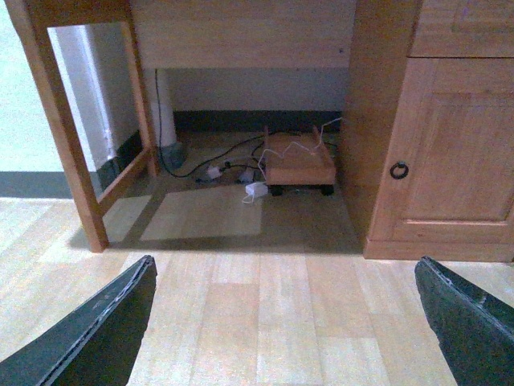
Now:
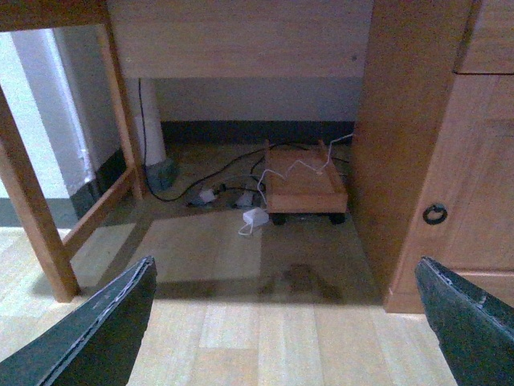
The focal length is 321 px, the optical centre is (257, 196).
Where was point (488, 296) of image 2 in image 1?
on the gripper
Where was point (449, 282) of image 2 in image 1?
on the gripper
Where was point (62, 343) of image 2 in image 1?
on the gripper
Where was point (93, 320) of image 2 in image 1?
on the gripper
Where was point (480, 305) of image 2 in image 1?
on the gripper
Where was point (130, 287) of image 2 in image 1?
on the gripper
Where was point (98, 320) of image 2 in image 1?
on the gripper
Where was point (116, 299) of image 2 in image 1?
on the gripper
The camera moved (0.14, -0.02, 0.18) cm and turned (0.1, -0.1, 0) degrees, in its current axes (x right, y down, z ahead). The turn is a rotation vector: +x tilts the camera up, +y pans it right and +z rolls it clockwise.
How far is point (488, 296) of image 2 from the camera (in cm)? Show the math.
In image 1: it moves with the camera, so can't triangulate
Depth by eye ≈ 7.9 cm
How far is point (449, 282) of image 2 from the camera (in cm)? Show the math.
In image 1: it moves with the camera, so can't triangulate
Depth by eye ≈ 8.5 cm
